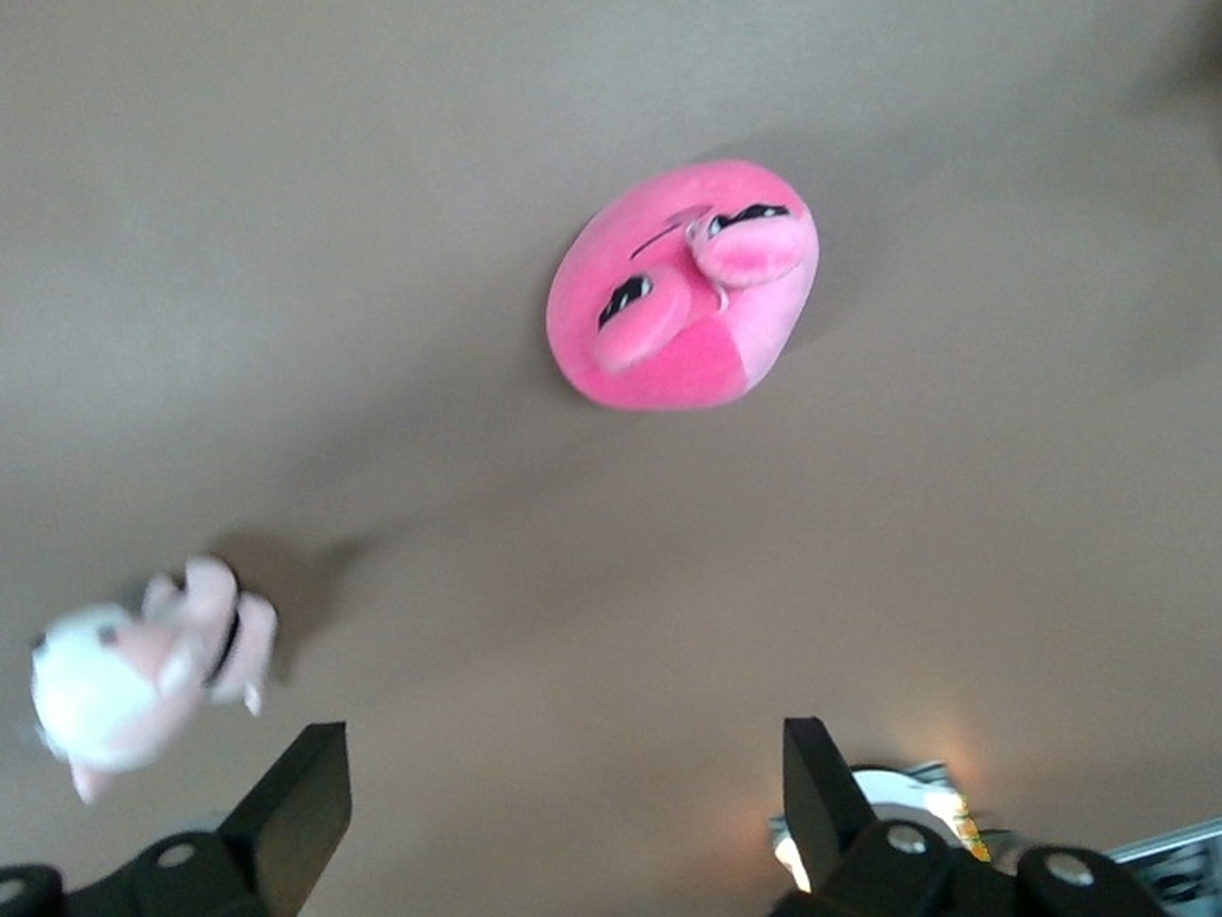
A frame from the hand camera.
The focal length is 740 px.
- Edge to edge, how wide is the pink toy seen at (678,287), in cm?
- approximately 14.6 centimetres
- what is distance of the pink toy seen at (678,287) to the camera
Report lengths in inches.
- approximately 15.0 inches
